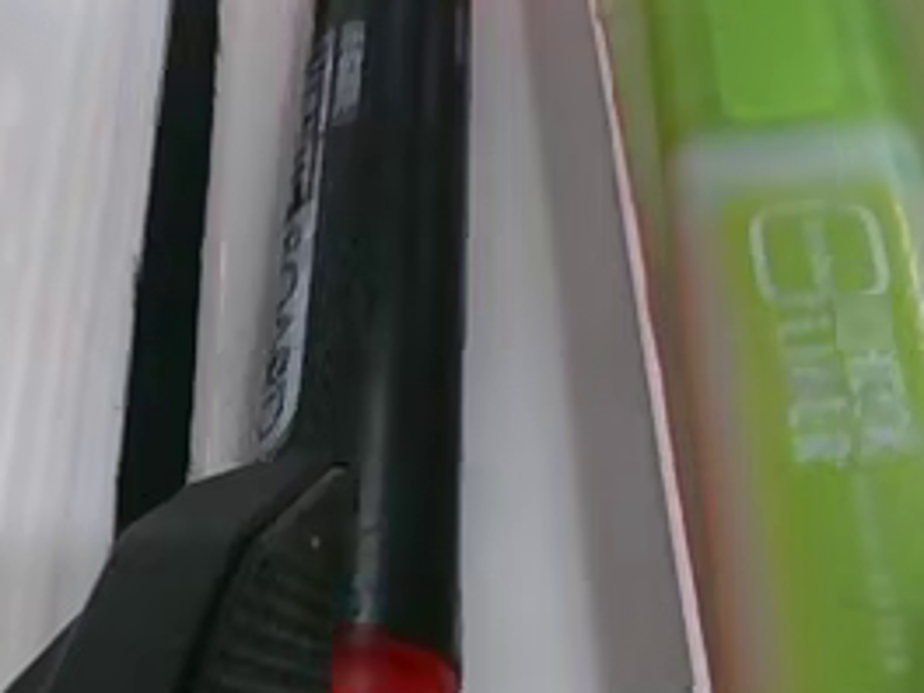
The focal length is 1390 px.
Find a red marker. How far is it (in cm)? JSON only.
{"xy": [369, 344], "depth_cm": 12.2}
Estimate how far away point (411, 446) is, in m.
0.119
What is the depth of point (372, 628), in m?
0.107
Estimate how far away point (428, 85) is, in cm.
14.3
